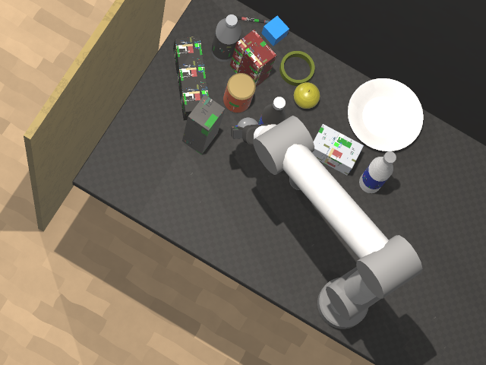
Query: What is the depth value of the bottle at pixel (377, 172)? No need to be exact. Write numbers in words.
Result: Ten feet.
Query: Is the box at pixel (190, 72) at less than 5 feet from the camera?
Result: No.
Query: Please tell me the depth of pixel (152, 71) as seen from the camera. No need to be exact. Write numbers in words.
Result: Eleven feet.
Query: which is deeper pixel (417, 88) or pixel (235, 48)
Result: Pixel (417, 88).
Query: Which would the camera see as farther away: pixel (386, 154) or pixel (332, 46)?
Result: Pixel (332, 46).
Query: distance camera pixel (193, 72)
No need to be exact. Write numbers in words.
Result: Eleven feet.
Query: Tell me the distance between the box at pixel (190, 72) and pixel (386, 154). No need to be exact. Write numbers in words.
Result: Two feet.
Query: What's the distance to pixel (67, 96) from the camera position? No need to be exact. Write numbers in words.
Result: Ten feet.
